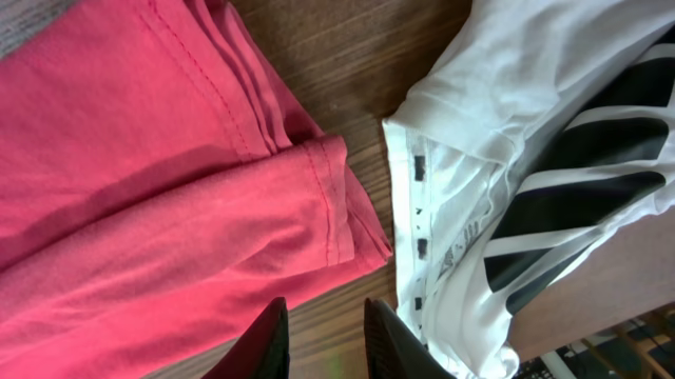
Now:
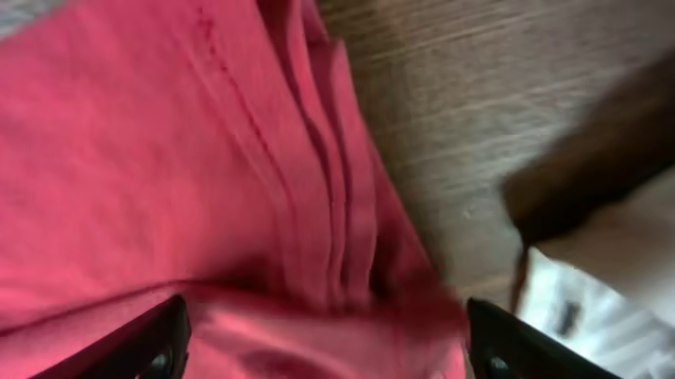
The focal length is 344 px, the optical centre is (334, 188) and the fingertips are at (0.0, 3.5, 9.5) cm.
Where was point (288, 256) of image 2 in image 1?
[234, 137]
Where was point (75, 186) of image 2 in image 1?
[97, 116]
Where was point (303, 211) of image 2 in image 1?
[231, 104]
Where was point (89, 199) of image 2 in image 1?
[106, 123]
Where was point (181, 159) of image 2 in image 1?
[156, 88]
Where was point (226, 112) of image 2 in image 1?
[174, 52]
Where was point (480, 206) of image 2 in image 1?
[342, 100]
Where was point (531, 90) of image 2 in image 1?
[348, 19]
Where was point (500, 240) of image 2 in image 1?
[362, 121]
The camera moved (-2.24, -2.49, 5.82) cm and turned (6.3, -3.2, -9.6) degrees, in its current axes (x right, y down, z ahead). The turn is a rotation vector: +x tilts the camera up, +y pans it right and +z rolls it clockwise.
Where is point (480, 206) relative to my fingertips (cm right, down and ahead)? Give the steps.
In image 1: (342, 100)
Lens distortion: small
With the camera's turn undone = (342, 100) rotated by (-6.3, 3.2, 9.6) degrees = (372, 143)
Disparity in x = 372 − 480 = -108 px
Pixels from centre = 372 − 334 = 38 px
Depth = (focal length × move right − pixels from centre × move ahead) / disparity = (344 × (-2.24) − 38 × 5.82) / (-108) = (-770.56 − 221.16) / (-108) = -991.72 / (-108) = 9.2 cm
Right of the camera = (x − centre x) × depth / focal length = (480 − 334) × 9.2 / 344 = 3.9 cm
Down from the camera = (y − centre y) × depth / focal length = (206 − 188) × 9.2 / 344 = 0.5 cm
From the fingertips = (right, down, depth) − fingertips = (3.9, 0.5, 9.2) − (0.0, 3.5, 9.5) = (3.9, -3.0, -0.3) cm
Would the fingertips close on that exact spot? no
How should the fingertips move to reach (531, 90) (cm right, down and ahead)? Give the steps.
In image 1: (348, 19)
Lens distortion: small
With the camera's turn undone = (348, 19) rotated by (-6.3, 3.2, 9.6) degrees = (390, 69)
Disparity in x = 390 − 531 = -141 px
Pixels from centre = 390 − 334 = 56 px
Depth = (focal length × move right − pixels from centre × move ahead) / disparity = (344 × (-2.24) − 56 × 5.82) / (-141) = (-770.56 − 325.92) / (-141) = -1096.48 / (-141) = 7.8 cm
Right of the camera = (x − centre x) × depth / focal length = (531 − 334) × 7.8 / 344 = 4.5 cm
Down from the camera = (y − centre y) × depth / focal length = (90 − 188) × 7.8 / 344 = -2.2 cm
From the fingertips = (right, down, depth) − fingertips = (4.5, -2.2, 7.8) − (0.0, 3.5, 9.5) = (4.5, -5.7, -1.7) cm
Would the fingertips close on that exact spot? no
